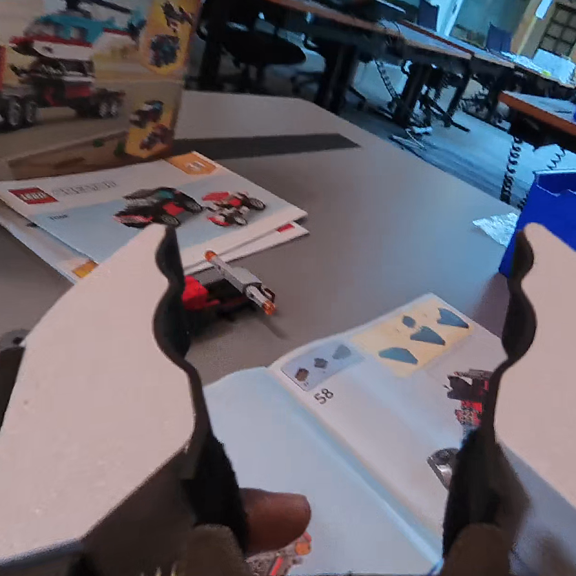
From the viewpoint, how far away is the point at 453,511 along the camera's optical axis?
0.224 metres

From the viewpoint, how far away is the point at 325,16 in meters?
2.417

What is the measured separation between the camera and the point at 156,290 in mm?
104

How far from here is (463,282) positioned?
1.446 ft

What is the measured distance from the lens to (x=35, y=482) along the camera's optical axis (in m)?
0.072

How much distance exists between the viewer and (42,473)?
73 mm

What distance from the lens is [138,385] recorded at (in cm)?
8.4

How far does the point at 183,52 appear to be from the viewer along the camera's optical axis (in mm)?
414

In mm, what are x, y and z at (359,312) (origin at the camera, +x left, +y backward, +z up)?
(-53, -353, -16)

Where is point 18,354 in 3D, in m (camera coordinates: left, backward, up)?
(0.043, -0.092, -0.011)

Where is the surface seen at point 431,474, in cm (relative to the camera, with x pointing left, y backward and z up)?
(-7.0, -24.4, -8.8)

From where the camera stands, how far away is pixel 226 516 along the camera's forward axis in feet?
0.606
